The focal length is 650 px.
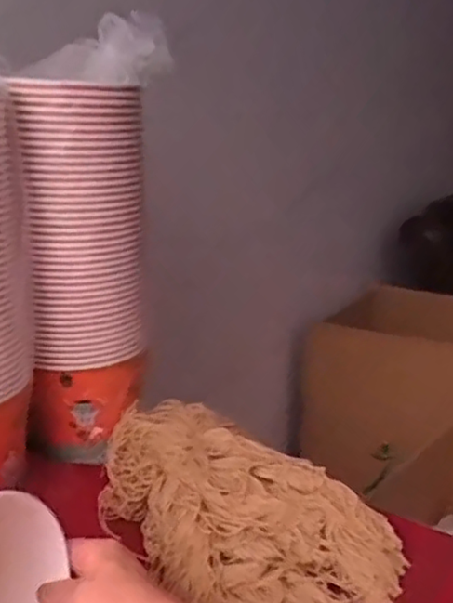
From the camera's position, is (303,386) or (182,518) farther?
(303,386)

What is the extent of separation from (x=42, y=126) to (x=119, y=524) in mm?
409

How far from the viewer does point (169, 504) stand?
23.72 inches

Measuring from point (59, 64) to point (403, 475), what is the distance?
95.1cm

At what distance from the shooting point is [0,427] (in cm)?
68.3

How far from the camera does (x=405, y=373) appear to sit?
1.665 metres

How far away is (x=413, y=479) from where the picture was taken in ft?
4.139

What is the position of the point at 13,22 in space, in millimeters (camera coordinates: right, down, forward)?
(-294, -384, 933)

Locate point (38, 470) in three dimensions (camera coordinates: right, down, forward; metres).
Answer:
(-0.229, 0.207, 0.789)

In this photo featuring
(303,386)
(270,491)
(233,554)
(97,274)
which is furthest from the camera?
(303,386)

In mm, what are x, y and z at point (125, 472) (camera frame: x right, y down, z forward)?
(-105, 178, 669)

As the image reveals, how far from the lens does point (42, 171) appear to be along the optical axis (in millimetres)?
676

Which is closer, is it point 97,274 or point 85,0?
point 97,274

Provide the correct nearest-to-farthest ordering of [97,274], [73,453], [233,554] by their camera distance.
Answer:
[233,554], [97,274], [73,453]

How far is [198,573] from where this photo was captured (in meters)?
0.533

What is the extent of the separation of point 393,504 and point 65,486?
0.771 meters

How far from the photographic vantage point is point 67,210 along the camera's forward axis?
689mm

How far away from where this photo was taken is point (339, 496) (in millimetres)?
622

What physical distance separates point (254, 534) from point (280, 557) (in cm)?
3.1

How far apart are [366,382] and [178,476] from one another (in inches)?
48.50

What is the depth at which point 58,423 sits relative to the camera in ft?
2.530

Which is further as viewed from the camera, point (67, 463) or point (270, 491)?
point (67, 463)

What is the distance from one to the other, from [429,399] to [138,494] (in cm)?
118.2
